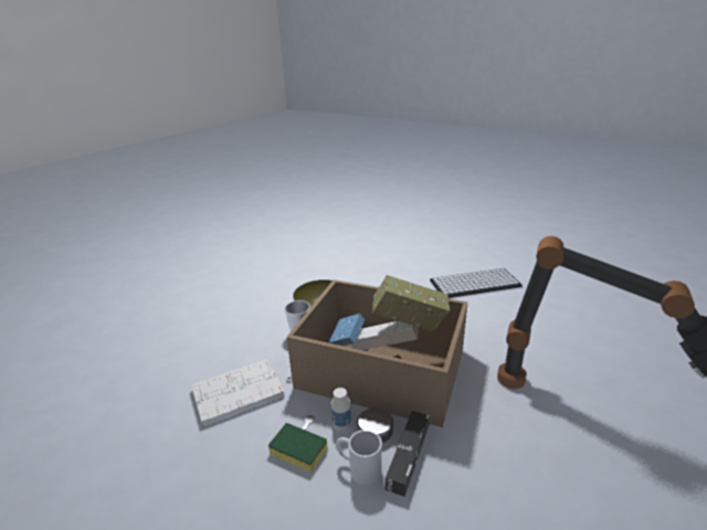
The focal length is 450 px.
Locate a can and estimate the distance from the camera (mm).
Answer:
(377, 423), 1041 mm

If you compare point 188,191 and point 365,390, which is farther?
point 188,191

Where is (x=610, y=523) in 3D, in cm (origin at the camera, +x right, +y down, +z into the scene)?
(48.6, 49.1, 85.3)

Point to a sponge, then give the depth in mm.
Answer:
(298, 446), 997 mm

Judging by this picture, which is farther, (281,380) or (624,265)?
(624,265)

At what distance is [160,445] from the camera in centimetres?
104.8

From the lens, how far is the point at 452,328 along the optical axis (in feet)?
4.192

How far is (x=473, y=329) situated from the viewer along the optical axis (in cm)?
140.2

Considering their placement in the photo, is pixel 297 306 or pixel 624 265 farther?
pixel 624 265

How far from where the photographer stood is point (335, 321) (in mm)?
1397

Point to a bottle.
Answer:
(340, 410)

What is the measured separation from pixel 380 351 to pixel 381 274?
1.529 feet

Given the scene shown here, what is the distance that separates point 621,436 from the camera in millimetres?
1028

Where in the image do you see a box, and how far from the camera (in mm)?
(384, 335), 1212 mm

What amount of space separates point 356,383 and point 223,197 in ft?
5.877

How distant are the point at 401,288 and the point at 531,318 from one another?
12.56 inches

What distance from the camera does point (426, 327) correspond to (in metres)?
1.199

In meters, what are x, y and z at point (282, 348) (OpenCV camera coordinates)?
(-0.214, 0.250, 1.351)

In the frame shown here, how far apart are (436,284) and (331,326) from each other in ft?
1.501

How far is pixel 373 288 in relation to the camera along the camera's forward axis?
1314mm

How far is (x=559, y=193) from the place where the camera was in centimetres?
245.2
